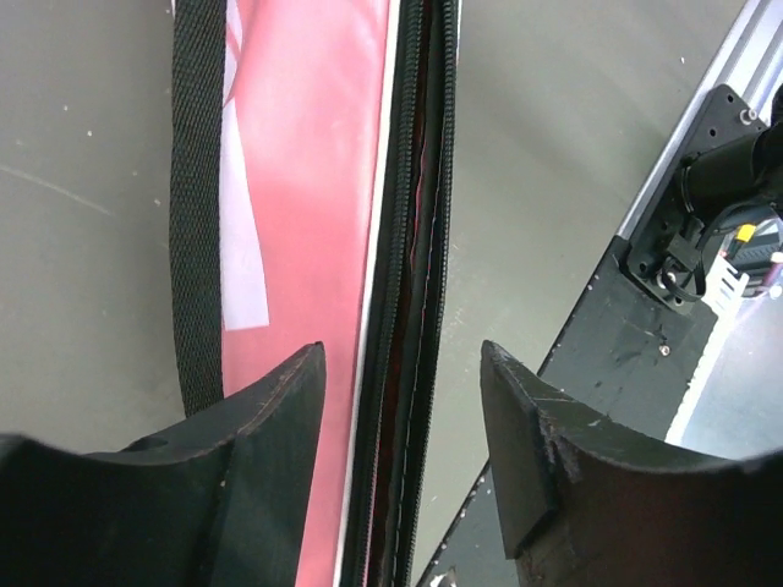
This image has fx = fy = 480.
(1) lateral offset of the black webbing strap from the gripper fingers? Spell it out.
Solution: left: seven centimetres
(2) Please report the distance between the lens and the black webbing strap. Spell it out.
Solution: sixteen centimetres
